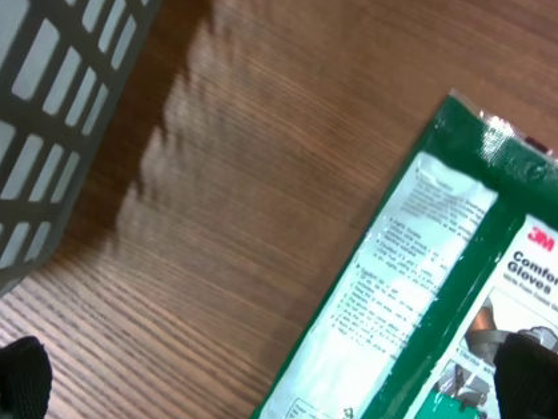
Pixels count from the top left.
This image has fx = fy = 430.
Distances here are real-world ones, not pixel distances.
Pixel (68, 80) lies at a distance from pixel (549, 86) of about 27.3 cm.
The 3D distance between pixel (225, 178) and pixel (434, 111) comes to 13.5 cm.
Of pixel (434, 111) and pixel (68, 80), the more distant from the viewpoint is pixel (434, 111).
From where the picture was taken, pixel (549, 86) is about 26.9 cm away.
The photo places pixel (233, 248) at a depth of 26.0 cm.
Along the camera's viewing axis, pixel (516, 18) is 27.1 cm out.
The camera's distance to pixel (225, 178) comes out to 26.3 cm.
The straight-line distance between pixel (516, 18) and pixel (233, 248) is 22.9 cm.
